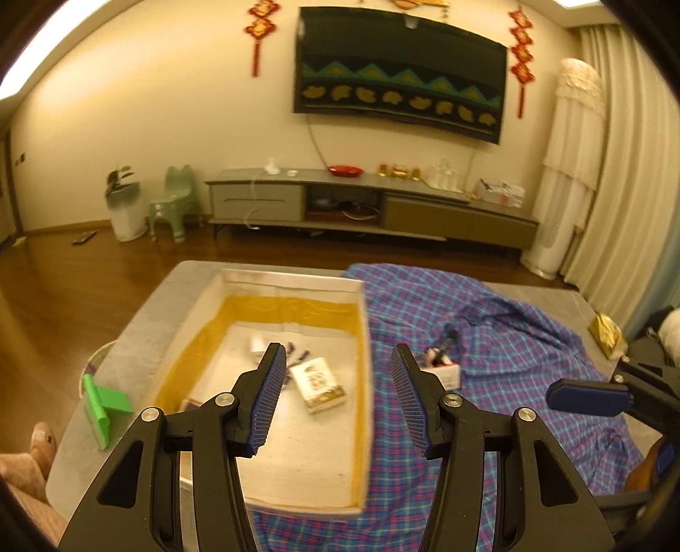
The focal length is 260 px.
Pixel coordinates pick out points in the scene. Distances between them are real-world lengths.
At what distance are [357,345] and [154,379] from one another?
28.5 cm

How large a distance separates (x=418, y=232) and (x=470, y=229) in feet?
1.17

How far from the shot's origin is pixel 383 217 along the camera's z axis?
59.90 inches

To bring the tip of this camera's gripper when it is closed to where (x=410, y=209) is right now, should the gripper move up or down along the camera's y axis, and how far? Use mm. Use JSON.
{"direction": "up", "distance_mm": 458}

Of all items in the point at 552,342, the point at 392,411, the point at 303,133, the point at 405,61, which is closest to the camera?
the point at 392,411

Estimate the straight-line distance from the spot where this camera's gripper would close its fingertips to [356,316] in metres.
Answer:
0.28

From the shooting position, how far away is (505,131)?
1.41 meters

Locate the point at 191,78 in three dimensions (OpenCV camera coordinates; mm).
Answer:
(-1054, -1487, 1254)

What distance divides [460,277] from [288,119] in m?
1.54

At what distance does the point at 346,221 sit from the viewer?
158.8 centimetres

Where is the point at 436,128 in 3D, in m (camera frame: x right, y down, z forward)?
(0.690, -1.049, 1.481)

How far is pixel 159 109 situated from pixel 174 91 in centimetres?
20.1

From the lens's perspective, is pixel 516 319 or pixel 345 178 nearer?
pixel 516 319

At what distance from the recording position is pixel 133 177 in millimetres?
1648

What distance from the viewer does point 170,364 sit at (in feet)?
0.82

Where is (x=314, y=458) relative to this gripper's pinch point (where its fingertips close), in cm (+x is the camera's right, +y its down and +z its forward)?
(-2.6, 18.2, 13.8)

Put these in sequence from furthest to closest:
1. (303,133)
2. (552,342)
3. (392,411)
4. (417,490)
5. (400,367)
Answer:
(303,133) > (552,342) > (392,411) > (417,490) > (400,367)

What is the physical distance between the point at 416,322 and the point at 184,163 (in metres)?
2.02

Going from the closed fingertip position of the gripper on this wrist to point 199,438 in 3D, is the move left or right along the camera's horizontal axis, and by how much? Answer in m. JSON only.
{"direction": "left", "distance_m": 0.038}

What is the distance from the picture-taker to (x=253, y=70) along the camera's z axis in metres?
1.27

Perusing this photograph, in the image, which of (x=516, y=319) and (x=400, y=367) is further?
(x=516, y=319)

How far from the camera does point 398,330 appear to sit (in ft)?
1.51

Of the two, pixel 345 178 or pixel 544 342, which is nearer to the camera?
pixel 544 342

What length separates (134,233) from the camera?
1681 millimetres

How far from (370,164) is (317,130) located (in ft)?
1.42

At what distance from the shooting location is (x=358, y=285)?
381 mm

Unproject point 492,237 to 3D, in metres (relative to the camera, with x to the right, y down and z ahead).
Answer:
(1.052, -0.296, 1.524)
